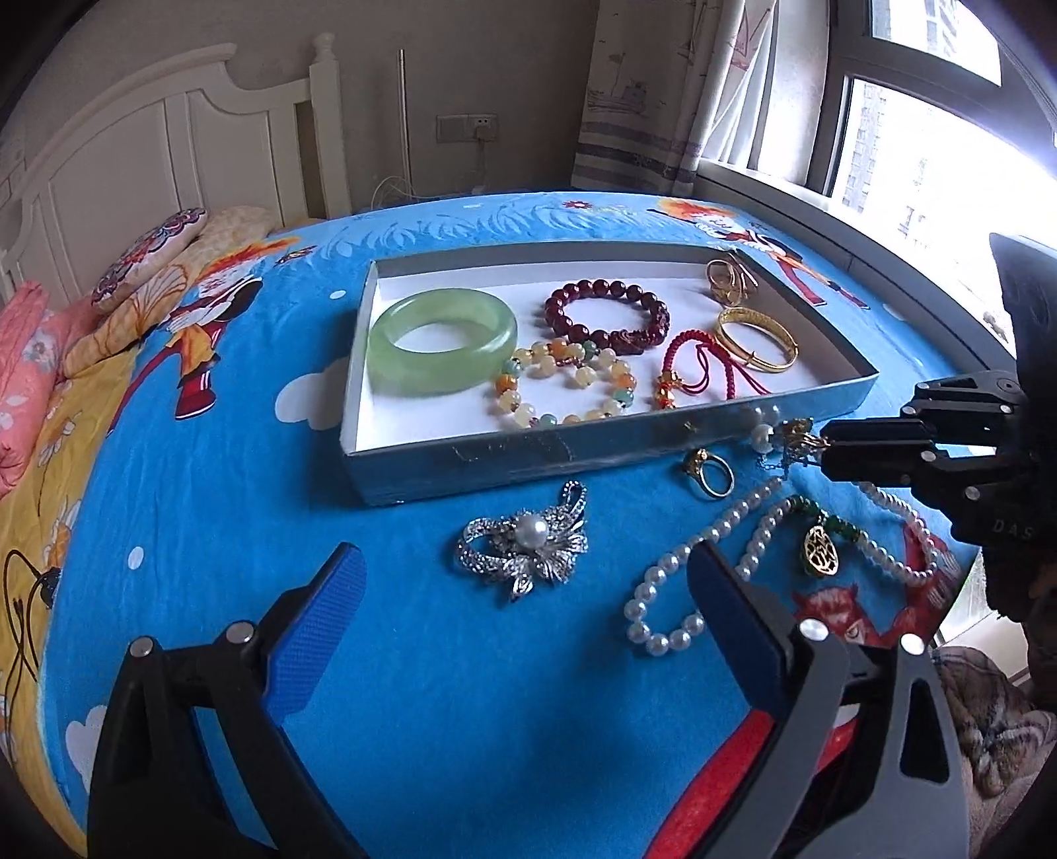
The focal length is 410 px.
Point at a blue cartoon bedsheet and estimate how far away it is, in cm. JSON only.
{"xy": [464, 723], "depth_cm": 10.0}
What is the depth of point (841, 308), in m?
0.32
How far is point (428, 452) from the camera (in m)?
0.13
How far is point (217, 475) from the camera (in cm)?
15.5
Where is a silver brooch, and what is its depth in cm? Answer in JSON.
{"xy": [530, 547], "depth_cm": 13.3}
